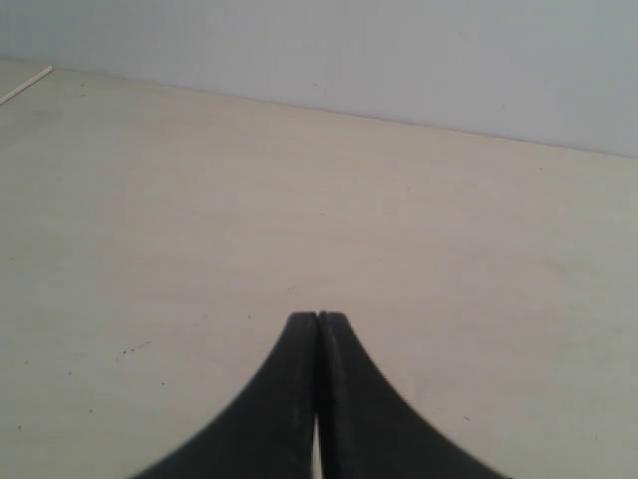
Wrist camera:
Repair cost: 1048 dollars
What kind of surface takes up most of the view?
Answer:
A flat, light tan surface
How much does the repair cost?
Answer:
1048 dollars
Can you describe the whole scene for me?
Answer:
A dark gripper points out over a mostly empty, light tan surface with a few small dark marks on it. A pale, plain band runs along the top of the view, and a thin, light strip is at the upper left.
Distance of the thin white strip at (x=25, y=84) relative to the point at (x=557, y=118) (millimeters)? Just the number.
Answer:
682
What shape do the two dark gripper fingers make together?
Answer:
Together they make a roughly triangular shape that narrows toward the top.
